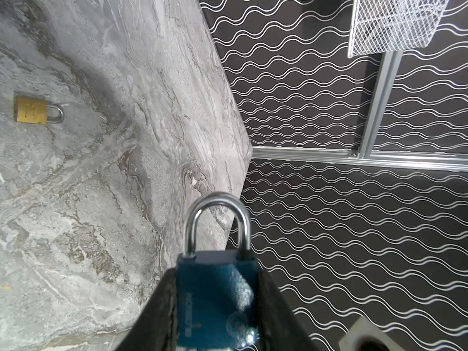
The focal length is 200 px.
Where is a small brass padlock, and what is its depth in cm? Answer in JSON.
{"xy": [33, 107], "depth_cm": 20.7}
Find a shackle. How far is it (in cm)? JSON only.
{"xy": [218, 198], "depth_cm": 8.9}
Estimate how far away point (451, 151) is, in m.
0.579
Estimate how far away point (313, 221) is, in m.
0.653
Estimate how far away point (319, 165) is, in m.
0.758
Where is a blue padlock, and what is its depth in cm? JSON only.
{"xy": [216, 275], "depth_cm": 8.3}
